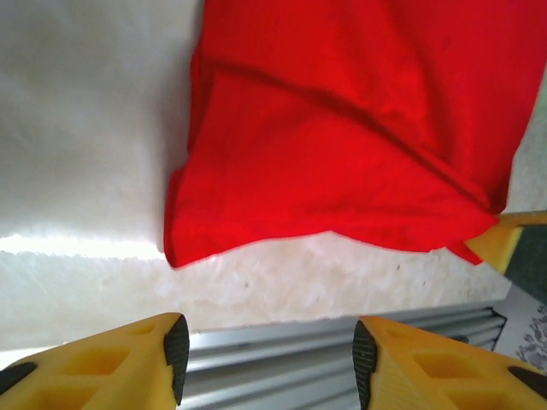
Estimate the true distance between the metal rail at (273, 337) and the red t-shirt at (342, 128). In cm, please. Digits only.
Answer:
14.8
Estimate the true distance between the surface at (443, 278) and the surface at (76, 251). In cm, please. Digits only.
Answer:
38.6
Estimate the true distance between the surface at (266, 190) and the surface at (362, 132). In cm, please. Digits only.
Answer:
6.7
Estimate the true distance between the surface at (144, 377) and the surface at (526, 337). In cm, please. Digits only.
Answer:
78.7
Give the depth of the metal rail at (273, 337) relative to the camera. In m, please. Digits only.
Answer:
0.234
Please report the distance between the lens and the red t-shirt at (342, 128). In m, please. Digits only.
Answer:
0.185
